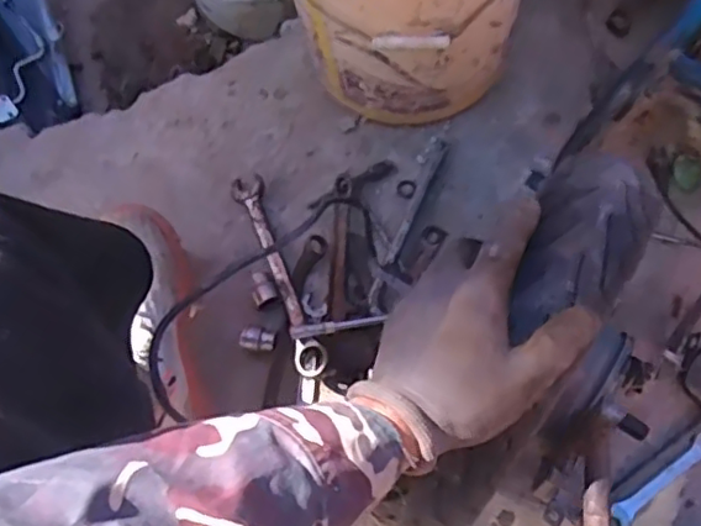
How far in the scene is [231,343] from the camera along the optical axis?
816mm

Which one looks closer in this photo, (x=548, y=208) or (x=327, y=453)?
(x=327, y=453)

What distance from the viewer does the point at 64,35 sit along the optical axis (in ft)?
3.79

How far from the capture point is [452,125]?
2.916 feet

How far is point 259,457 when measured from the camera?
0.35m

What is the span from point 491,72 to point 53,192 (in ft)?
1.85

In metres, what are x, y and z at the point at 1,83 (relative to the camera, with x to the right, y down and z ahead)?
(-0.522, -0.269, 1.096)

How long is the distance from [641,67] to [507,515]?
1.597ft

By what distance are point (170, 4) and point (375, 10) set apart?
0.57 meters

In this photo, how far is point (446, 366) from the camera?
409 millimetres

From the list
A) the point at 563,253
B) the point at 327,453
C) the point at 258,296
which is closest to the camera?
the point at 327,453

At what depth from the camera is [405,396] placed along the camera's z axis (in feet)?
1.33

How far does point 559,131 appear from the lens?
875 mm

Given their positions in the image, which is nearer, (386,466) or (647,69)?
(386,466)

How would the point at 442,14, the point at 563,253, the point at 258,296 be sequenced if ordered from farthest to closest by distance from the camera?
the point at 258,296 > the point at 442,14 > the point at 563,253

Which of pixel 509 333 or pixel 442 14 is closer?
pixel 509 333

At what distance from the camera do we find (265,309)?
0.81 meters

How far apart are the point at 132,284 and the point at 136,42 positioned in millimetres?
696

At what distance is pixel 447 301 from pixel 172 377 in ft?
1.20

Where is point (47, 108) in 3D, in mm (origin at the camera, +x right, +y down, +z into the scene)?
(-462, -237, 1114)

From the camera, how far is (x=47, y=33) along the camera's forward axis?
110.4cm

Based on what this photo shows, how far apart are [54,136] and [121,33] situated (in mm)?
279

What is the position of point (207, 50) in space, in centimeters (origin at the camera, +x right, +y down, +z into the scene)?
(-22.3, -33.5, 113.3)
